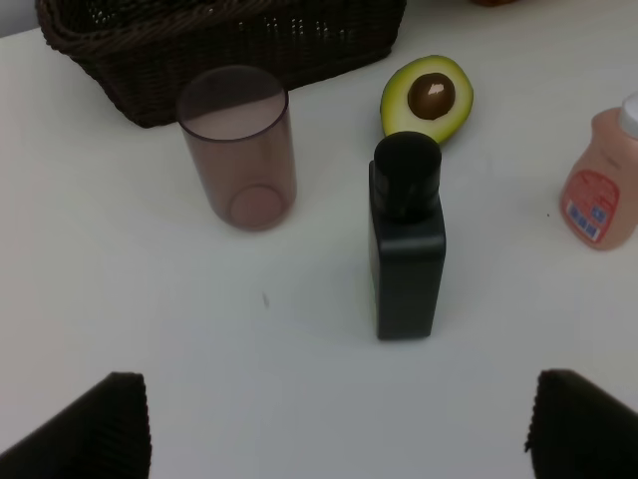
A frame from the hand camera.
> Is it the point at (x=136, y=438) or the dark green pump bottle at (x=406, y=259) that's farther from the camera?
dark green pump bottle at (x=406, y=259)
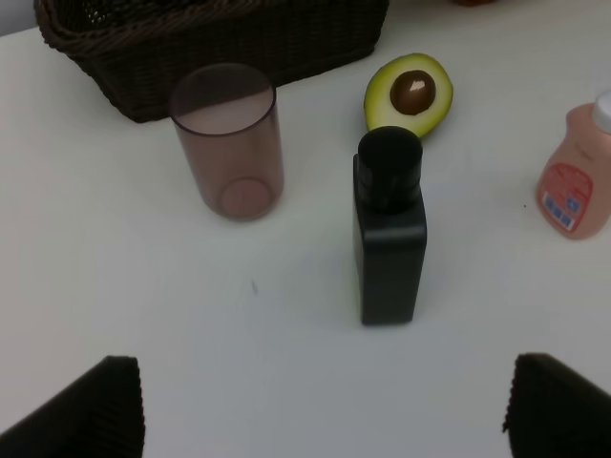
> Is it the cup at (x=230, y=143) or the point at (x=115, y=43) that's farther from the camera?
point at (x=115, y=43)
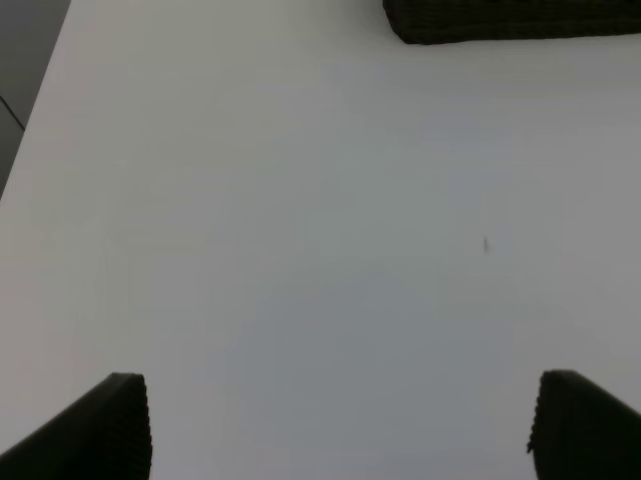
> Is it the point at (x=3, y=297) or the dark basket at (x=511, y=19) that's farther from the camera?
dark basket at (x=511, y=19)
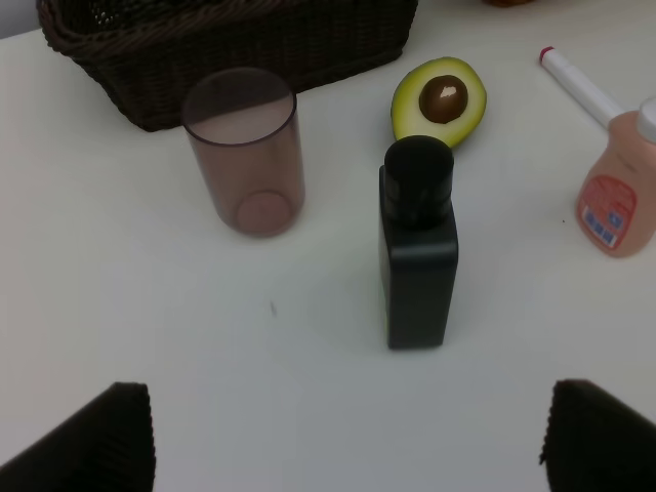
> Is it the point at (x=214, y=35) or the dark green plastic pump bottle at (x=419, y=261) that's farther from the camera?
point at (x=214, y=35)
